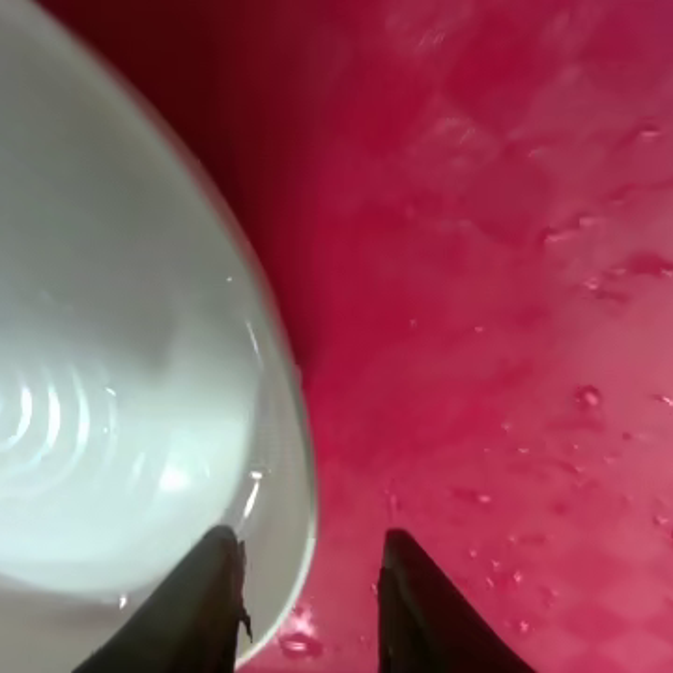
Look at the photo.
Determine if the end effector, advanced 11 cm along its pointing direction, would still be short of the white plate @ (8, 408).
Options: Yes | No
No
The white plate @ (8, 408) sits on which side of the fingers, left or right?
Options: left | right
left
